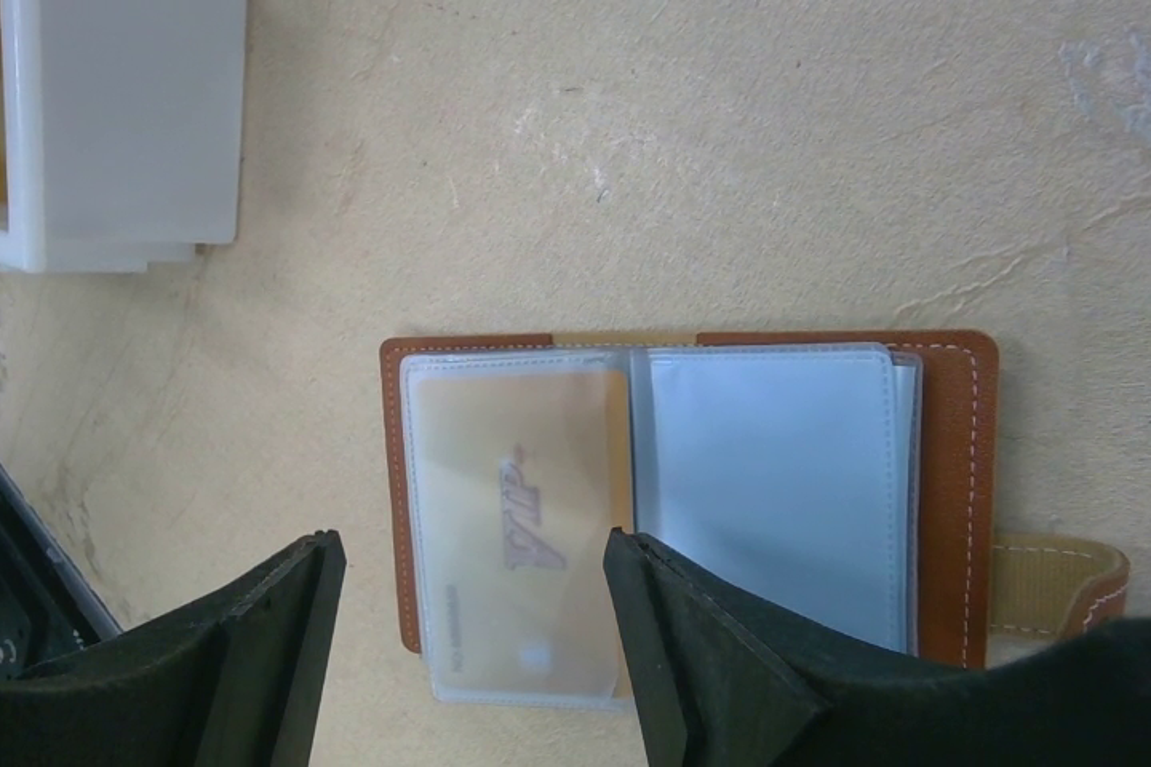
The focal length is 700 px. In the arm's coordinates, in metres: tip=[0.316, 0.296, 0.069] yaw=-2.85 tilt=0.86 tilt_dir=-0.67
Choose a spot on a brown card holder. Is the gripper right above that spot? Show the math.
Brown card holder: pixel (1083, 598)
Spot straight below the gripper: (549, 482)
Gap right in the image ≈ 0.108 m
Gap up in the image ≈ -0.013 m
Image right, in the arm's axes = (cos(yaw), sin(yaw)) = (cos(-2.85), sin(-2.85)) = (-0.958, -0.287)
Image up, in the arm's axes = (-sin(yaw), cos(yaw)) = (0.287, -0.958)
Move = gap right × image right + gap up × image up = 0.108 × (-0.958, -0.287) + (-0.013) × (0.287, -0.958) = (-0.107, -0.019) m
New position = tip + move = (0.316, 0.296) + (-0.107, -0.019) = (0.209, 0.277) m
Length of the move = √((-0.107)² + (-0.019)²) = 0.109 m
Lined up (within 0.02 m)? 0.109 ≥ 0.02, so no
